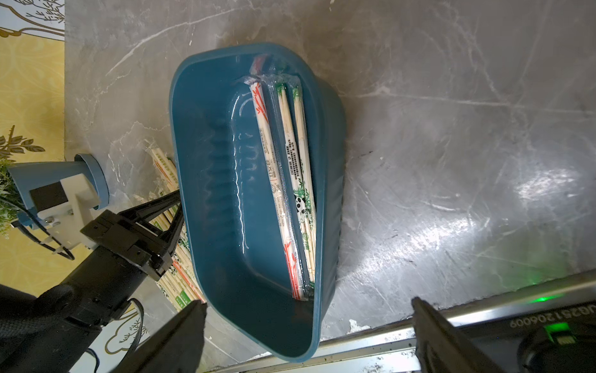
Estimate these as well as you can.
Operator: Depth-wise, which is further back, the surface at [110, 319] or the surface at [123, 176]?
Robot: surface at [123, 176]
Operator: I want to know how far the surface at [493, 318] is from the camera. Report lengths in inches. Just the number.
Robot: 6.2
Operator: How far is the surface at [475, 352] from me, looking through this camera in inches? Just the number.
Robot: 2.4
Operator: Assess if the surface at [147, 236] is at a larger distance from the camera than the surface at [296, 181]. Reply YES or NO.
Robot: YES
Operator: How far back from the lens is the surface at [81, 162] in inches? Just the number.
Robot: 19.8
